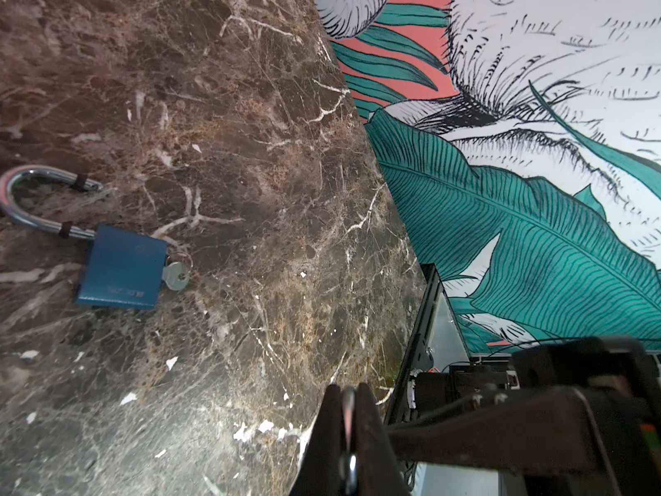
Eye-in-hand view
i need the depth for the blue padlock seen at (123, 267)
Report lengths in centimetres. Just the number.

18.0

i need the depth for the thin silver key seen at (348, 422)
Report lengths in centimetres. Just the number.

7.7

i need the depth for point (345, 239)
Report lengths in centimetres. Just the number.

40.1

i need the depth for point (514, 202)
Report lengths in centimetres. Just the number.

52.9

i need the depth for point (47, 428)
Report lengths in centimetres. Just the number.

15.5

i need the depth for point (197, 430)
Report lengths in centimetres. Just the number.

20.8

